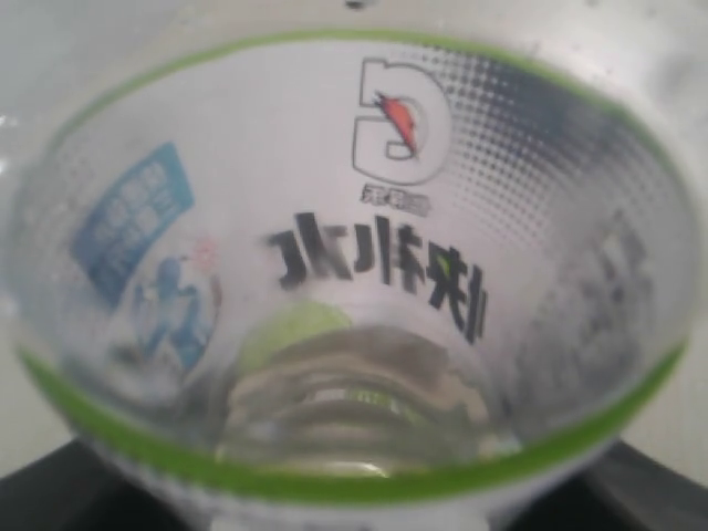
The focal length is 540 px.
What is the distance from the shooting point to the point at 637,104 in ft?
0.99

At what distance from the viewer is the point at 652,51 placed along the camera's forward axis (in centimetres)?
33.5

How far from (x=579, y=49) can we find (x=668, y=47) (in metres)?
0.05

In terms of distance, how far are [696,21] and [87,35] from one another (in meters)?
0.47

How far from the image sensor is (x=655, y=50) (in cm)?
33.6

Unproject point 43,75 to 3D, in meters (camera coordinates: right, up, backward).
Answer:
(-0.247, 0.132, -0.440)

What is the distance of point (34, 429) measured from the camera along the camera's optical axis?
211 mm

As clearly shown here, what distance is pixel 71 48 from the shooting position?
18.11 inches

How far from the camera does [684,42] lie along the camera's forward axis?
1.101 feet

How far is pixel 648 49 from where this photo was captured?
0.34 m

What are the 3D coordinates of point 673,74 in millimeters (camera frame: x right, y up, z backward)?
(182, 95, -313)

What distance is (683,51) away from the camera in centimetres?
32.8

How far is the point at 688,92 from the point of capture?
11.69 inches

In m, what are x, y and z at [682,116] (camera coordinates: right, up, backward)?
(0.169, 0.064, -0.282)
